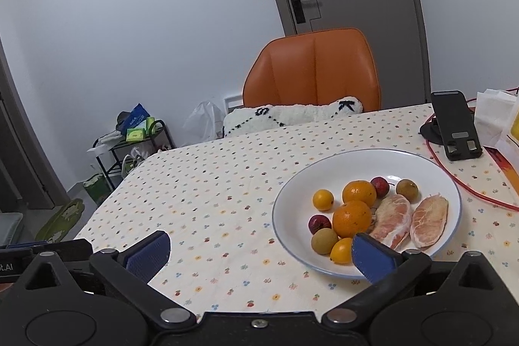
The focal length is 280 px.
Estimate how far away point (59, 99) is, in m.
2.032
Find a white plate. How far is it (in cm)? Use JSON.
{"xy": [332, 173], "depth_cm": 36.3}
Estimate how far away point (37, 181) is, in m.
2.239
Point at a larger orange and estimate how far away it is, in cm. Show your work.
Pixel: (351, 219)
Edge pixels: (332, 227), (370, 210)
Size in pixels = √((370 − 332)² + (227 − 210)²) = 42 px
Actual size ≈ 4.2 cm
Distance = focal length × actual size / size in pixels = 280 × 4.2 / 42 = 28.0 cm
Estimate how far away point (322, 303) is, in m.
0.232
